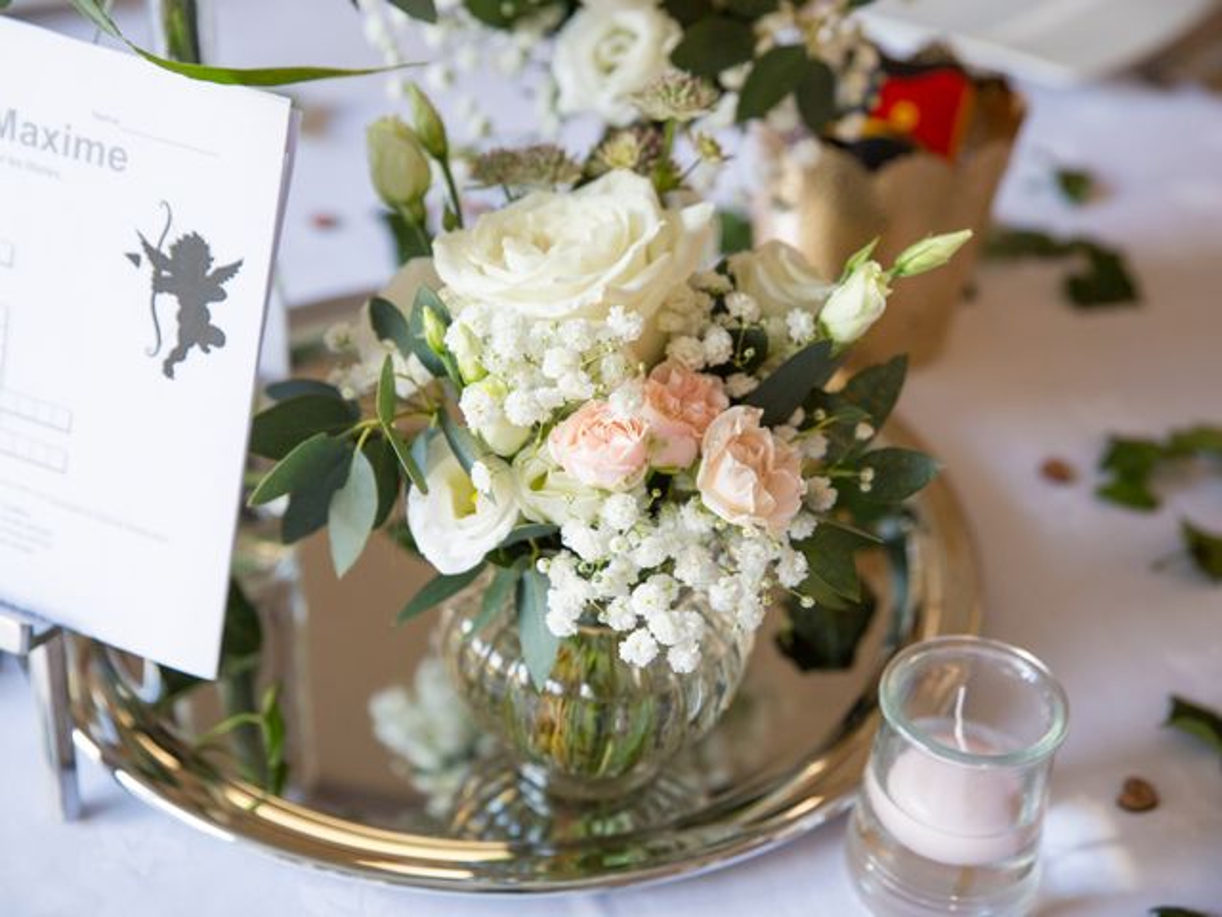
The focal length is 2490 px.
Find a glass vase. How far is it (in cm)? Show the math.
Pixel: (589, 700)
Edge pixels: (451, 677), (722, 711)
Apparent span = √((722 - 451)² + (711 - 677)²) = 273 px
Physical span ≈ 8.4 cm
Depth = focal length × physical span / apparent span = 2490 × 8.4 / 273 = 76.6 cm
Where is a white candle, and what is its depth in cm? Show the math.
Pixel: (951, 807)
Edge pixels: (865, 780), (1032, 830)
Apparent span = √((1032 - 865)² + (830 - 780)²) = 174 px
Physical span ≈ 5.1 cm
Depth = focal length × physical span / apparent span = 2490 × 5.1 / 174 = 73.0 cm
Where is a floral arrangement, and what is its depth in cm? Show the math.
Pixel: (596, 411)
Edge pixels: (275, 388), (934, 469)
Apparent span = √((934 - 275)² + (469 - 388)²) = 664 px
Physical span ≈ 18.7 cm
Depth = focal length × physical span / apparent span = 2490 × 18.7 / 664 = 70.1 cm
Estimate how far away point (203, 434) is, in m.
0.71
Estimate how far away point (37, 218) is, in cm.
71.3
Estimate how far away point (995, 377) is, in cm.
102.1
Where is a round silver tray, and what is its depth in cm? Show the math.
Pixel: (478, 791)
Edge pixels: (104, 753), (974, 631)
Apparent span = √((974 - 104)² + (753 - 631)²) = 879 px
Physical span ≈ 28.6 cm
Depth = focal length × physical span / apparent span = 2490 × 28.6 / 879 = 81.0 cm
